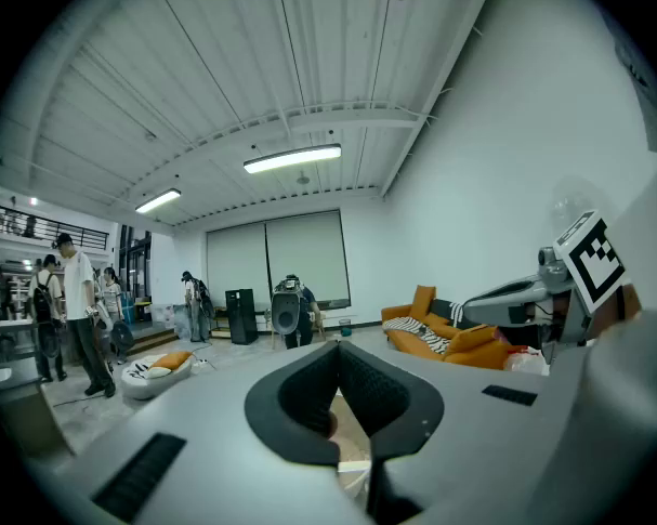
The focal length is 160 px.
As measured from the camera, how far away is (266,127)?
5.067ft

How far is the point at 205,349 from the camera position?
8.325 feet

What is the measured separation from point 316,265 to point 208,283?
298.9cm

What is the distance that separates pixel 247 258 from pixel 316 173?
2.541 meters

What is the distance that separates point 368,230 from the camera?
139.42 inches

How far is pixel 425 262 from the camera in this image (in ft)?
7.490

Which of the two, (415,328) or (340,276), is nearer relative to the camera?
(415,328)

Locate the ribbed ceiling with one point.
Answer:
(259, 77)

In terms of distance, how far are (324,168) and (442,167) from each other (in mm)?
1888

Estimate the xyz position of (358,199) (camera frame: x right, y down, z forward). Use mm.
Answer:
(688, -1450, 3602)

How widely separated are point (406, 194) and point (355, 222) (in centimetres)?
127.0

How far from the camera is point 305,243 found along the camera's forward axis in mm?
3754

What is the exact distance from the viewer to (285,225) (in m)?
3.829

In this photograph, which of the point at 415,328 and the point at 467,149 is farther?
the point at 415,328

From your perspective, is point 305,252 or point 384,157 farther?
point 305,252

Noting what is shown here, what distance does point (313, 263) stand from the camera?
12.137 ft

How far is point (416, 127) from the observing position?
1.510 m

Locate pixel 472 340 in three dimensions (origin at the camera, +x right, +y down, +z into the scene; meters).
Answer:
(0.941, 0.512, 0.794)
